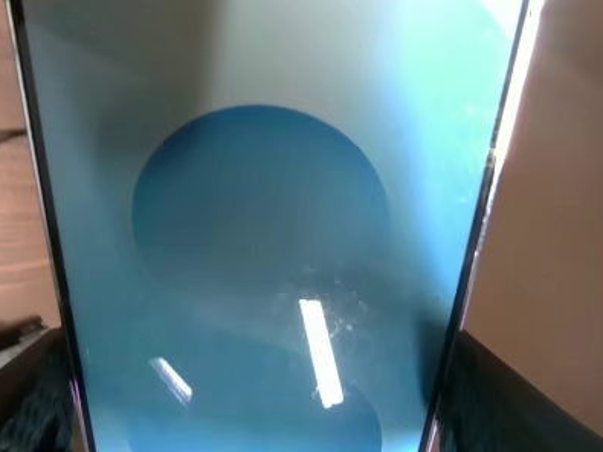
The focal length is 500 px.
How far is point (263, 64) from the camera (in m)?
0.072
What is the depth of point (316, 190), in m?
0.080
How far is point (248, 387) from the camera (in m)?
0.096
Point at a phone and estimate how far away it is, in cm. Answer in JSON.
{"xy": [272, 49], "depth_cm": 7.1}
